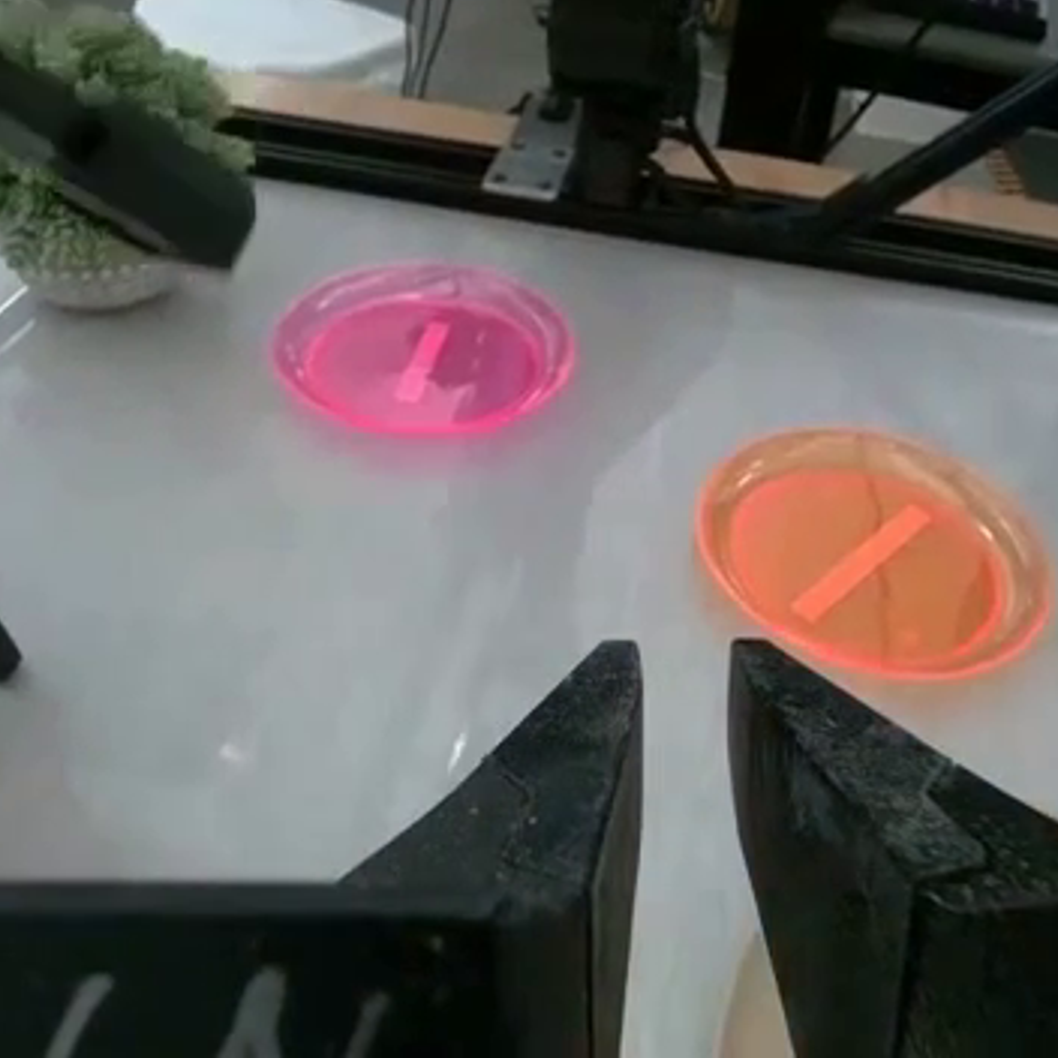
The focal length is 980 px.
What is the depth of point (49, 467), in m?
0.443
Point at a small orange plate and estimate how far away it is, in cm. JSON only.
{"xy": [870, 548], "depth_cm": 45.3}
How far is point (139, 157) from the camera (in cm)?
19.5
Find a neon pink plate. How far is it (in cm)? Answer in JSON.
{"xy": [422, 350], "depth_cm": 53.5}
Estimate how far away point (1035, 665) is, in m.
0.412
